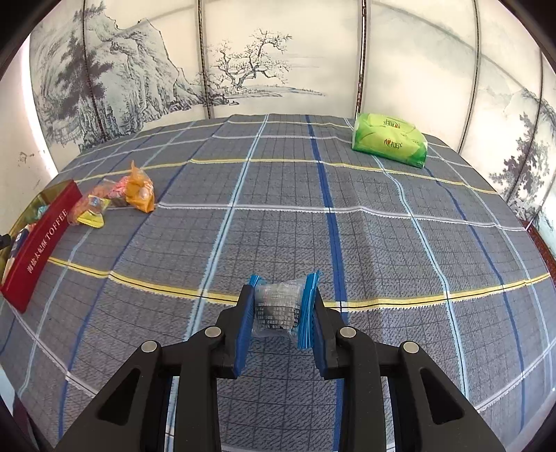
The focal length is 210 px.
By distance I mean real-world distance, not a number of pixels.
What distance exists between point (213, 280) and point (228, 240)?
44 mm

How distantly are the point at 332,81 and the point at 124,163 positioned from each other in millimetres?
610

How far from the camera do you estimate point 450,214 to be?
0.219 m

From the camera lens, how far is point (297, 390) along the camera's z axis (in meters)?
0.105

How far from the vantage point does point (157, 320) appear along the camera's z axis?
136mm

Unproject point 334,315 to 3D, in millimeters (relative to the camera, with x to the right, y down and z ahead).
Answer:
(26, 38, 93)

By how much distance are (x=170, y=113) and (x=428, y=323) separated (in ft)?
2.810

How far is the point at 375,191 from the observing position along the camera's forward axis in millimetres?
248

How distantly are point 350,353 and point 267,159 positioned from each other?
0.289 m

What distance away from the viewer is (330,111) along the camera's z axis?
59.0 cm

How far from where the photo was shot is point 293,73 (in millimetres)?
514

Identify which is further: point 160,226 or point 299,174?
point 299,174

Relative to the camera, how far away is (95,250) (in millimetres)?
183

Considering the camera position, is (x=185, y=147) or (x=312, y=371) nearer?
(x=312, y=371)

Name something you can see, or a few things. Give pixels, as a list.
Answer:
- clear-wrapped sweet (276,309)

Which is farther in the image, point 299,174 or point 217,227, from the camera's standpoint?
point 299,174

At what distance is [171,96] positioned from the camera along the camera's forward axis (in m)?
0.556

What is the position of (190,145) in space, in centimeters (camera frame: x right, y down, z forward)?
(-17.5, -17.9, 37.1)
